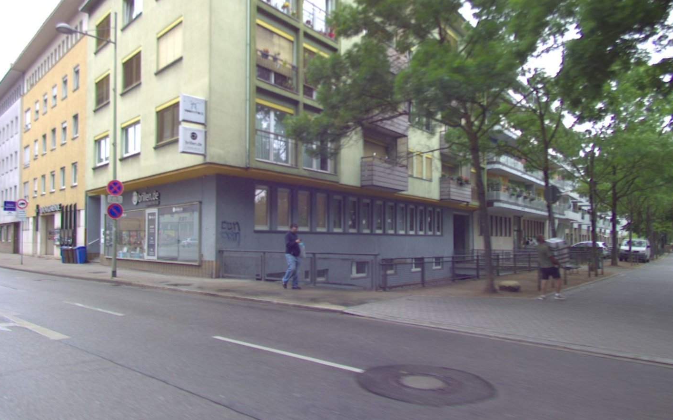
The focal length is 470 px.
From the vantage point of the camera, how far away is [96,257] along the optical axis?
26.6m

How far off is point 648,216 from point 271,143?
48063mm

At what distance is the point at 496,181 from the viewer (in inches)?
1443

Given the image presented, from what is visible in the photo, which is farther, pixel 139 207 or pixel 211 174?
pixel 139 207

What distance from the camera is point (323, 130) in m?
12.7

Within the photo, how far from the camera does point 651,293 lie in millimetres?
15177

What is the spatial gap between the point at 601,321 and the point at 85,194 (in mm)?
26201

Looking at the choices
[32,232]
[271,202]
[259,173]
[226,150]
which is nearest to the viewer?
[226,150]

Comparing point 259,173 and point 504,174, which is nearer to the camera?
point 259,173

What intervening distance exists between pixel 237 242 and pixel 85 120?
52.3 feet

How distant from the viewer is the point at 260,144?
1752 cm

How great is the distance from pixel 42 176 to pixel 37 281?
65.2ft

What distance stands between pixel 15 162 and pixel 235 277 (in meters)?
35.1

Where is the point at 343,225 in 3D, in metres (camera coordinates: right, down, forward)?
(0.33, 0.73, 23.18)

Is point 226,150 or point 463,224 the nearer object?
point 226,150

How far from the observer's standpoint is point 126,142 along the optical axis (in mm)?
20898

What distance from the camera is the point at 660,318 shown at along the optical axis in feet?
31.9

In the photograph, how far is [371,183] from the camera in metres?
22.3

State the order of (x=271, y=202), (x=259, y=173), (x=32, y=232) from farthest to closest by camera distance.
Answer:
1. (x=32, y=232)
2. (x=271, y=202)
3. (x=259, y=173)

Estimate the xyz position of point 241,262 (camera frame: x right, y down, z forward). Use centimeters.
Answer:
(-358, 192, 1758)

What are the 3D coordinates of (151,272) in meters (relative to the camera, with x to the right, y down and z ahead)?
(-8.05, 2.66, 20.09)

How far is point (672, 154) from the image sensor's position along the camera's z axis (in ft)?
75.4

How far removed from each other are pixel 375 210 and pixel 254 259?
11.4 meters
